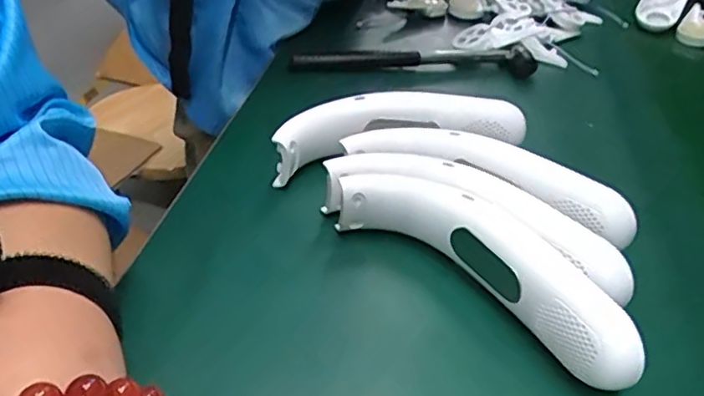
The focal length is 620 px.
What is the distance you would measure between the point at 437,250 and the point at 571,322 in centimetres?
10.4

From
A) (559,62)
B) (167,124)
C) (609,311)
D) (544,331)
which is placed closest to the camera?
(609,311)

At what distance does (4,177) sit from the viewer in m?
0.28

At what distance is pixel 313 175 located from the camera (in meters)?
0.45

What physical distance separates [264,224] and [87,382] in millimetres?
236

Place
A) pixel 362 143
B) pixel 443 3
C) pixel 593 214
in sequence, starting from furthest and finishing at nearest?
pixel 443 3, pixel 362 143, pixel 593 214

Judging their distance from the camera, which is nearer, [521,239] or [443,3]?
[521,239]

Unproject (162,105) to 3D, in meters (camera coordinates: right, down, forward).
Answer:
(-0.315, -0.153, 1.023)

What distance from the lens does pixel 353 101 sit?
476mm

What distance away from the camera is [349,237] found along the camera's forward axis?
0.42m

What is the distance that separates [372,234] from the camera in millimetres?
417

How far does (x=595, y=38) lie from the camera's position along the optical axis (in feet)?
2.42

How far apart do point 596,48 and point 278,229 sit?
0.50 metres

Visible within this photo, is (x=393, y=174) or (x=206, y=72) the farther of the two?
(x=206, y=72)

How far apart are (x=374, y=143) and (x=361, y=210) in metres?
0.06

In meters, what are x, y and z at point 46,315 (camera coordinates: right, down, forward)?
(-0.116, 0.045, 0.234)

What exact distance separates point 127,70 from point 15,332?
2.826ft

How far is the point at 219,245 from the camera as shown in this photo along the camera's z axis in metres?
0.41

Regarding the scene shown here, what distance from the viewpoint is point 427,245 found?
1.329 ft

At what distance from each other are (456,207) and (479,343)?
0.269 feet

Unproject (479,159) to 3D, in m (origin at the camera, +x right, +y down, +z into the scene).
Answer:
(0.086, -0.026, 0.417)

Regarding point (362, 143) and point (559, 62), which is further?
point (559, 62)

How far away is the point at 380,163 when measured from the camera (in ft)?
1.38
